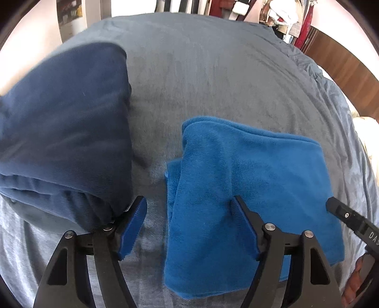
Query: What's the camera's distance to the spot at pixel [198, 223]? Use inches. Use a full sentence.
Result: The range from the camera to the spot at pixel [198, 223] is 4.2 inches.
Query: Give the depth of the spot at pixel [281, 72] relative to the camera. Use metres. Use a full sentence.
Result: The spot at pixel [281, 72] has a depth from the camera of 0.350 metres.
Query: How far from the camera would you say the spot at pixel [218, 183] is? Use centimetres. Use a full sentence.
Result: The estimated depth of the spot at pixel [218, 183] from the camera is 12.0 centimetres.
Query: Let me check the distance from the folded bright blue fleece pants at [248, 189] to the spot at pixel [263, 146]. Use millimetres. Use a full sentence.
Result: The direct distance between the folded bright blue fleece pants at [248, 189] and the spot at pixel [263, 146] works out to 53 millimetres.
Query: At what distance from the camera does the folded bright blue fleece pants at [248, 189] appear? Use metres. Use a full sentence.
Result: The range from the camera to the folded bright blue fleece pants at [248, 189] is 0.129 metres.
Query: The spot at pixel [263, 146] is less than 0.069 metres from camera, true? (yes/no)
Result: No
